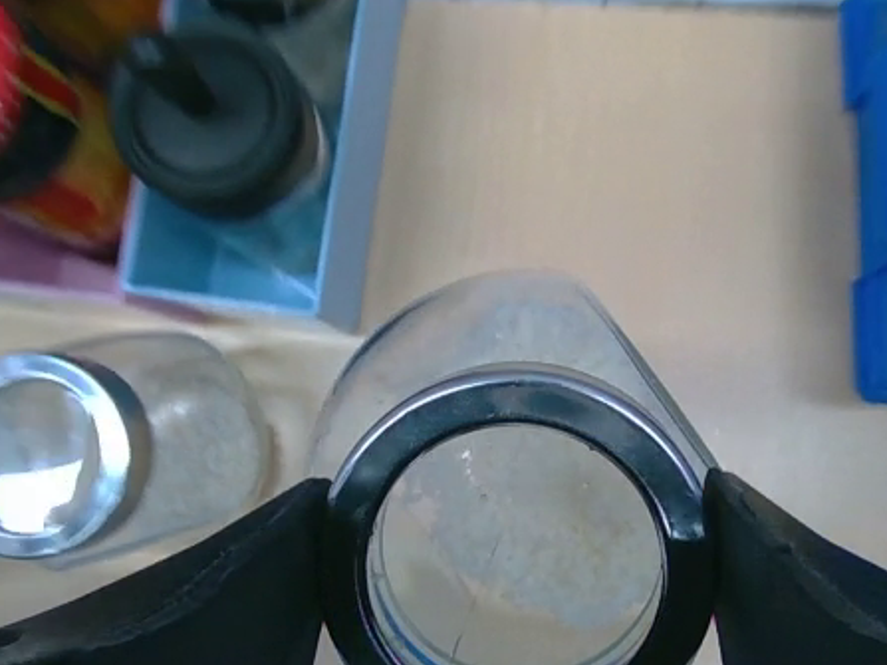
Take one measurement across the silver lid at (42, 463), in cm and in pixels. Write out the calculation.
Real span ≈ 6.6 cm
Edges: (42, 354), (42, 556)
Span in the image = 556 - 354 = 202 px
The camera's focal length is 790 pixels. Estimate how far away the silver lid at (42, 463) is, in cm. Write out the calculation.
Depth = focal length × real span / span in the image = 790 × 6.6 / 202 = 25.8 cm
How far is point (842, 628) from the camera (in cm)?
7.6
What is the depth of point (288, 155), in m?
0.254
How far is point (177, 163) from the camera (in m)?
0.249
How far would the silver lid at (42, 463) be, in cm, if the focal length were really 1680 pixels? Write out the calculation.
Depth = focal length × real span / span in the image = 1680 × 6.6 / 202 = 54.9 cm
